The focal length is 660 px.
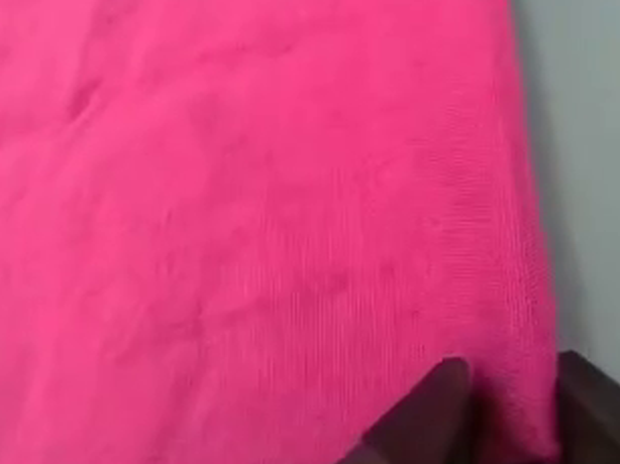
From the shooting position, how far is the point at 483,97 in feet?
0.417

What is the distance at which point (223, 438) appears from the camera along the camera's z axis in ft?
0.429

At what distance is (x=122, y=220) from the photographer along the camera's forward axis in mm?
164

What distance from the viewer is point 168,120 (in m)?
0.167

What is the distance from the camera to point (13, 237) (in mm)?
183

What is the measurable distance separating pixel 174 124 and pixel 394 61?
0.055 metres

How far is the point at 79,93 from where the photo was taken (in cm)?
19.3

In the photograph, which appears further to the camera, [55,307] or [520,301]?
[55,307]

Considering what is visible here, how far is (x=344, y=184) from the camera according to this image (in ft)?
0.453

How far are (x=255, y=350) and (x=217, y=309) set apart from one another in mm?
13

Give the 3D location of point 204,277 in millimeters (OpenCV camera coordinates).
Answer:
(-21, 10, 146)

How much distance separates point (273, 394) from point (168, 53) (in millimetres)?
95

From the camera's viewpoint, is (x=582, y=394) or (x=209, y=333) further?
(x=209, y=333)

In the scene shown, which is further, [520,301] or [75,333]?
[75,333]

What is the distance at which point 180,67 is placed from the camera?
0.174 meters

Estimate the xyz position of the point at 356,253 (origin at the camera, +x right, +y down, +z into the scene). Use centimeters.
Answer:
(0.9, 0.4, 13.0)

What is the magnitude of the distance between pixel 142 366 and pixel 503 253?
80 millimetres

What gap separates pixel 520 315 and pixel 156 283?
3.22 inches

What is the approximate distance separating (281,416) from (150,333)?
3.8 cm

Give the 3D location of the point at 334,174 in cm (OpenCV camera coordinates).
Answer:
(0.6, -1.2, 14.0)

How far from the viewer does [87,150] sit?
0.179 metres
